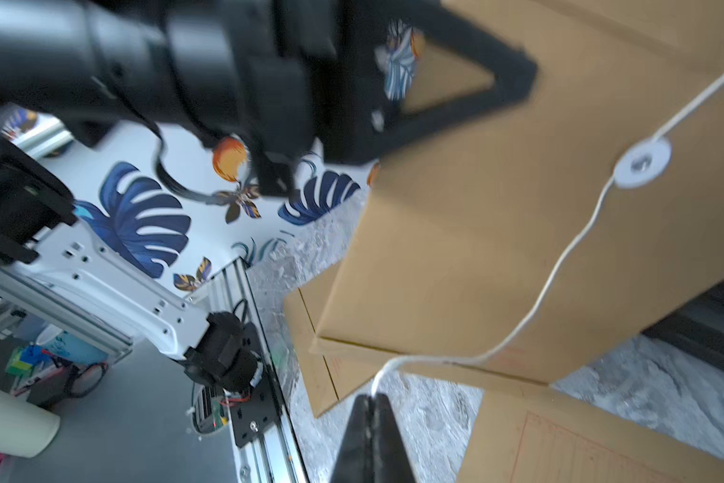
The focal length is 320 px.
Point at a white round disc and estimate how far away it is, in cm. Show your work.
Location: (641, 164)
Endpoints: (631, 146), (653, 179)
Span in pixels = √((653 - 631)² + (179 - 146)²) = 40 px
Physical span ≈ 2.0 cm
Depth = focal length · physical span / span in pixels = 320 · 2.0 / 40 = 16.0 cm
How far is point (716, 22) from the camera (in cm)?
11.9
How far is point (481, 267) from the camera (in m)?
0.21
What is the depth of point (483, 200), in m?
0.17
